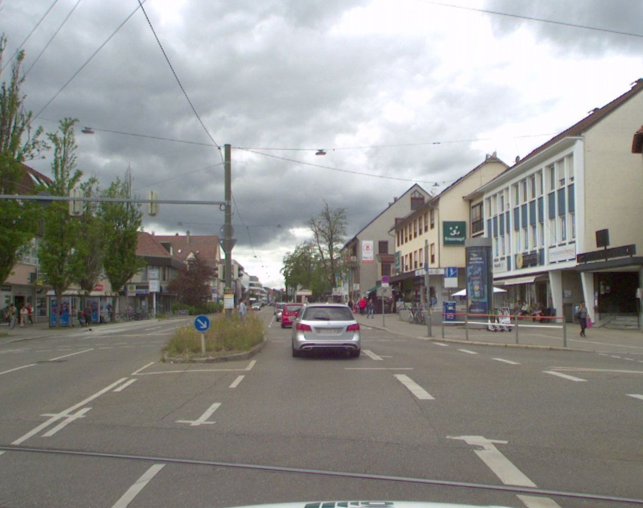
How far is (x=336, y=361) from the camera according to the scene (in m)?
13.2

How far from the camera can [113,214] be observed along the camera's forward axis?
4877 centimetres

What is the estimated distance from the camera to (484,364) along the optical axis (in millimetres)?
12186

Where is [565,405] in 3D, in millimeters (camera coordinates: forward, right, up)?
(7177, 3287, -2024)

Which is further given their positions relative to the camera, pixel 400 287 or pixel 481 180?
pixel 400 287

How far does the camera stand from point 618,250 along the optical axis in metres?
25.5

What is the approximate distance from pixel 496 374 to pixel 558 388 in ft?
5.99

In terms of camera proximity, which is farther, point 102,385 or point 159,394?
point 102,385

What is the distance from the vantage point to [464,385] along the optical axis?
907 centimetres

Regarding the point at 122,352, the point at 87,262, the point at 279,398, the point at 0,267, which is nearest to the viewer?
the point at 279,398

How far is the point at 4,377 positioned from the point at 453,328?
22.3 m

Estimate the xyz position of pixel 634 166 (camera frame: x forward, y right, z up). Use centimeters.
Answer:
(2950, 1692, 460)

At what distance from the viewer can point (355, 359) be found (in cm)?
1352

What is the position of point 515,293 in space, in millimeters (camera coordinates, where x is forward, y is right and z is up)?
(38328, 13775, -2795)

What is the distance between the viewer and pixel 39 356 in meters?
16.1

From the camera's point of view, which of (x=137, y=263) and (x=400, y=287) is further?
(x=400, y=287)

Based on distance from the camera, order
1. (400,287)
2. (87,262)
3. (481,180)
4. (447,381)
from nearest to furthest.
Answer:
(447,381), (87,262), (481,180), (400,287)

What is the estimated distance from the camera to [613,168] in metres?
29.4

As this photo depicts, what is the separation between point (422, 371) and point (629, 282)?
2283 centimetres

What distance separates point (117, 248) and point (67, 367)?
1529 inches

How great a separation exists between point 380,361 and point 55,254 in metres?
31.2

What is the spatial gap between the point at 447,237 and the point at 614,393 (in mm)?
38509

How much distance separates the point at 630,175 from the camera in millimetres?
29472
